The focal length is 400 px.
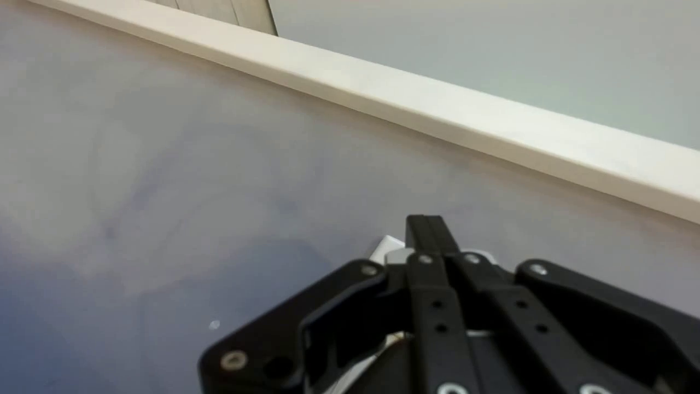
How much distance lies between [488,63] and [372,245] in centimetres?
88.3

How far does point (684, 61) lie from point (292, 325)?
952 mm

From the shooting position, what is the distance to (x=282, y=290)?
0.214m

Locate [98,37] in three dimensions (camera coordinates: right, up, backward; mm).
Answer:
(-269, 171, -425)

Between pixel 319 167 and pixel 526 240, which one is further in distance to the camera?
pixel 319 167

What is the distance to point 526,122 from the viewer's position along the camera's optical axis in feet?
0.861

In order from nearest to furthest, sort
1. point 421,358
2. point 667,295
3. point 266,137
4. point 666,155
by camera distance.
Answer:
point 421,358, point 667,295, point 666,155, point 266,137

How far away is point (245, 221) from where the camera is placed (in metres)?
0.247

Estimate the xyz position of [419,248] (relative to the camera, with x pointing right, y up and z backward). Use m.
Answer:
(0.023, -0.017, -0.138)

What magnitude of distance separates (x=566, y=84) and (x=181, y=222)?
900 millimetres

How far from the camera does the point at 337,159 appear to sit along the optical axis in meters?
0.272

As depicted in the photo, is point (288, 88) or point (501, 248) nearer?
point (501, 248)

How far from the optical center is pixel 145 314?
212mm

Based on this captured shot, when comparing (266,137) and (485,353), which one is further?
(266,137)

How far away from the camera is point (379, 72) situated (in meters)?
0.318

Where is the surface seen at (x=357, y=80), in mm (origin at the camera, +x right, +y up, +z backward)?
(3, 91, -308)

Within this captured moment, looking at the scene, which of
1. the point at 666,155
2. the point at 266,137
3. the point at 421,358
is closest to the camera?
the point at 421,358

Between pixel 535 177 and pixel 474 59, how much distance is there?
2.738ft

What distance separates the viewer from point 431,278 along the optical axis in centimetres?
11.6

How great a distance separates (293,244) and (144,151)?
0.490ft

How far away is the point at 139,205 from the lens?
0.264 meters

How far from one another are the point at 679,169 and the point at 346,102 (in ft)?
0.691

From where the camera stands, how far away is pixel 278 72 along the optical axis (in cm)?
32.9
